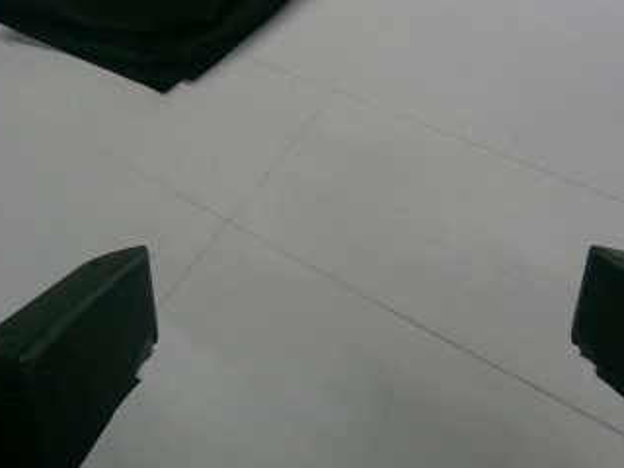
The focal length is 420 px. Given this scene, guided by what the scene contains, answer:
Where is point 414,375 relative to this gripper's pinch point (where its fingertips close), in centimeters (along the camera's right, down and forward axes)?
(2.5, 4.2, 3.7)

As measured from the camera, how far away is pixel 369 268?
17.1 centimetres

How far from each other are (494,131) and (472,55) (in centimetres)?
5.6

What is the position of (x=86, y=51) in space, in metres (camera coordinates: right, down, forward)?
(-0.130, -0.105, 0.246)

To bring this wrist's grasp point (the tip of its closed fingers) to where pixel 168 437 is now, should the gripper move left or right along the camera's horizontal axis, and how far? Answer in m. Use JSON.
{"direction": "left", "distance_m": 0.061}

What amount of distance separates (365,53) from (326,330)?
0.158 metres

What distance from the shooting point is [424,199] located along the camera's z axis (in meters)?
0.185

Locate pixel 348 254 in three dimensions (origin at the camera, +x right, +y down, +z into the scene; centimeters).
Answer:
(1.5, 0.8, 17.5)

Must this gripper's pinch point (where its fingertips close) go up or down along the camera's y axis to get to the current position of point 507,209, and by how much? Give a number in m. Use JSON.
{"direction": "up", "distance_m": 0.019}

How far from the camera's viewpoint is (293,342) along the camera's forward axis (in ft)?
0.519

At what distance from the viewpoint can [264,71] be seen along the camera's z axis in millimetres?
233

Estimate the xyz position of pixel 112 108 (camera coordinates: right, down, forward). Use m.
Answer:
(-0.107, -0.067, 0.227)

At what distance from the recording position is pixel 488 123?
205mm

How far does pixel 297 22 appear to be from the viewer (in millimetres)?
252

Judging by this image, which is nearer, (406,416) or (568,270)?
(406,416)

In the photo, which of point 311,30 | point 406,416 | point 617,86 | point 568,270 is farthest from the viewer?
point 311,30

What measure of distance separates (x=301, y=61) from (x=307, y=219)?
10.3cm

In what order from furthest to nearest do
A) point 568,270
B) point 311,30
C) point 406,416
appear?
point 311,30, point 568,270, point 406,416

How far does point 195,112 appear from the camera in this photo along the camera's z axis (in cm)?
22.1

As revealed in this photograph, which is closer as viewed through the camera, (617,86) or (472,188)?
(472,188)

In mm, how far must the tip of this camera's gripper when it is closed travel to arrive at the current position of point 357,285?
57

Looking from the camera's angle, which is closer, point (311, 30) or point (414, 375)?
point (414, 375)

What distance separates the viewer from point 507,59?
0.740 feet

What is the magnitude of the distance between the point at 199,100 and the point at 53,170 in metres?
0.080

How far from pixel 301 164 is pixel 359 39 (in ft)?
0.309

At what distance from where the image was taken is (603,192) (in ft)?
0.596

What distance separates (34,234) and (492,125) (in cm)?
21.9
